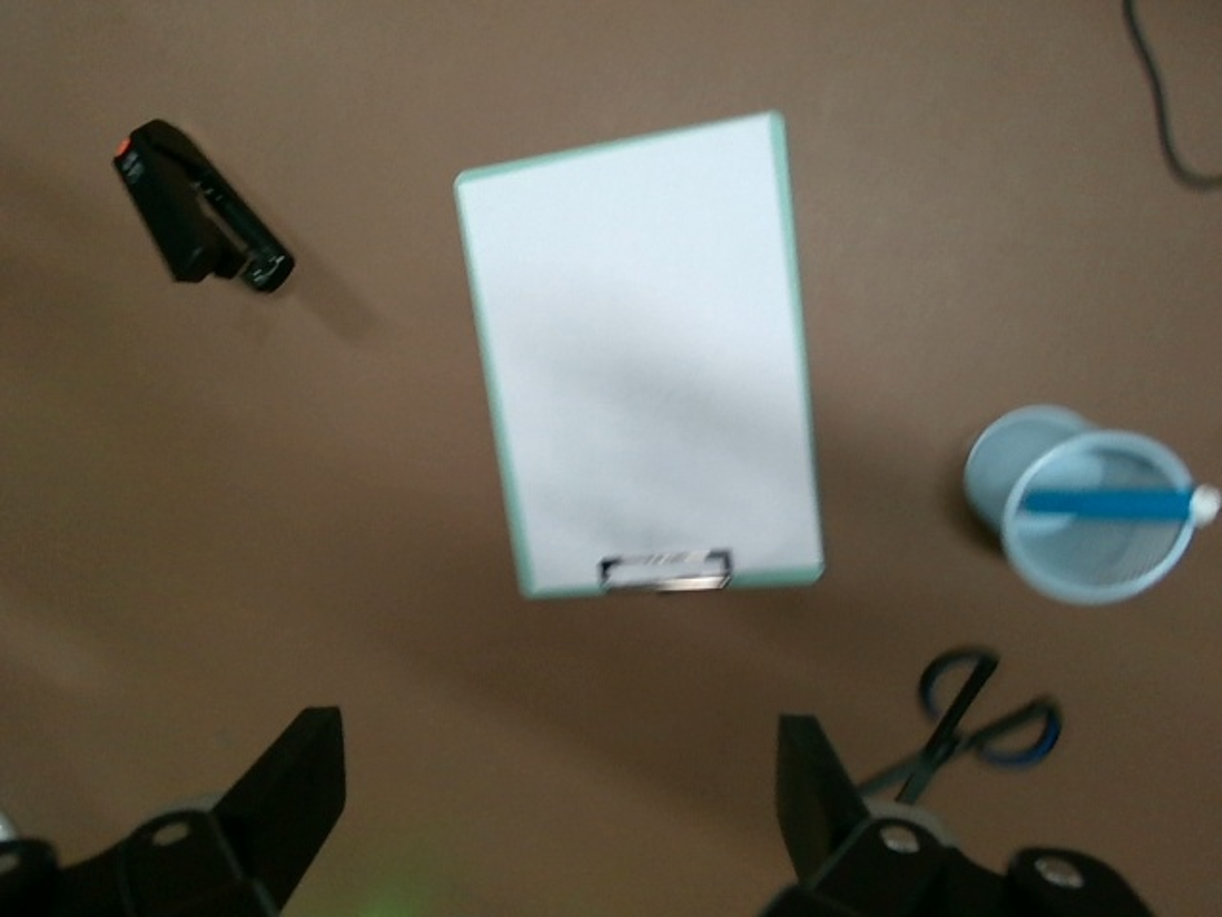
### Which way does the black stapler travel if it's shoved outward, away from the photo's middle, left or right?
Left

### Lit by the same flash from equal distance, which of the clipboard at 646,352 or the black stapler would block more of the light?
The clipboard

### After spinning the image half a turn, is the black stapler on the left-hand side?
No

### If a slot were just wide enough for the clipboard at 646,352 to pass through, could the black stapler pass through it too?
Yes

